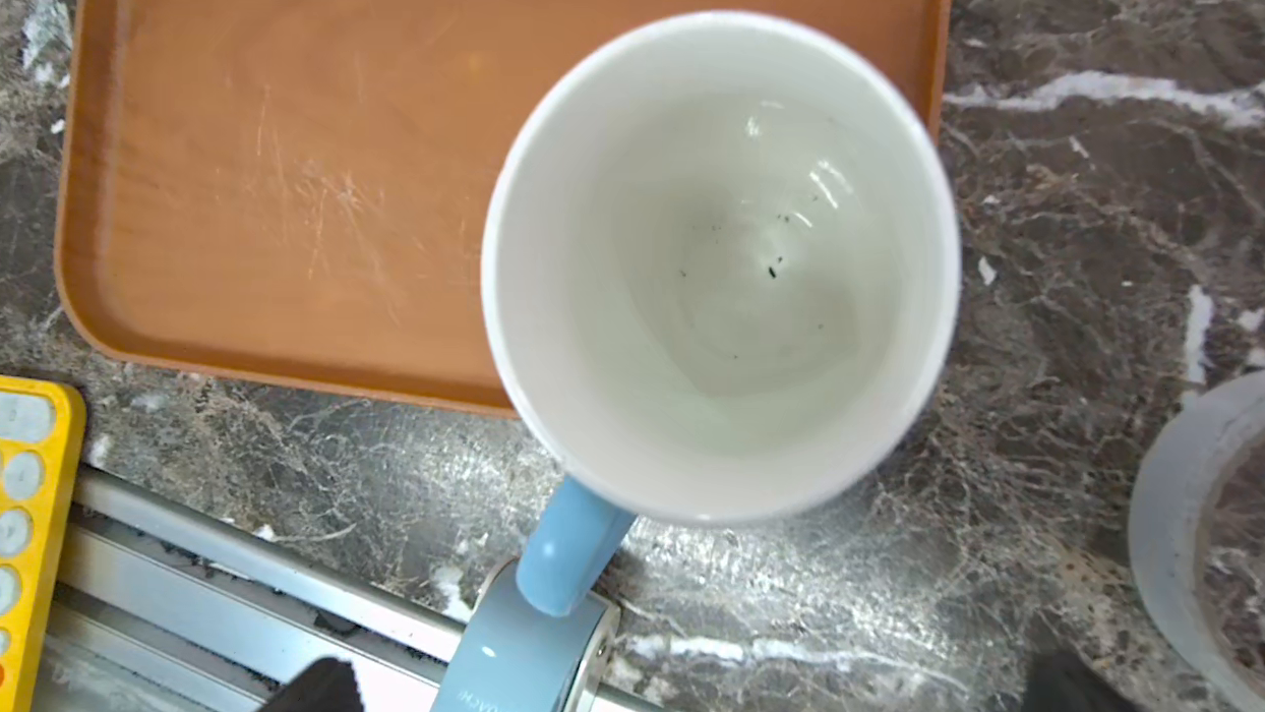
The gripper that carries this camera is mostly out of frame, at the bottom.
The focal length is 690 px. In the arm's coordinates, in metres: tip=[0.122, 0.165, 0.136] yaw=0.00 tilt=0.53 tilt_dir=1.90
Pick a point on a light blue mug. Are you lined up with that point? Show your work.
Light blue mug: pixel (731, 335)
Spot straight below the gripper: (756, 483)
Gap right in the image ≈ -0.007 m
Gap up in the image ≈ 0.045 m
Image right, in the arm's axes = (cos(yaw), sin(yaw)) = (cos(0.00), sin(0.00)) = (1.000, 0.000)
Image up, in the arm's axes = (-sin(yaw), cos(yaw)) = (0.000, 1.000)
Move = gap right * image right + gap up * image up = -0.007 * (1.000, 0.000) + 0.045 * (0.000, 1.000) = (-0.007, 0.045) m
Goal = tip + move = (0.122, 0.165) + (-0.007, 0.045) = (0.115, 0.210) m
Length of the move = sqrt((-0.007)^2 + 0.045^2) = 0.046 m
Lined up (within 0.02 m)? 0.046 >= 0.02, so no
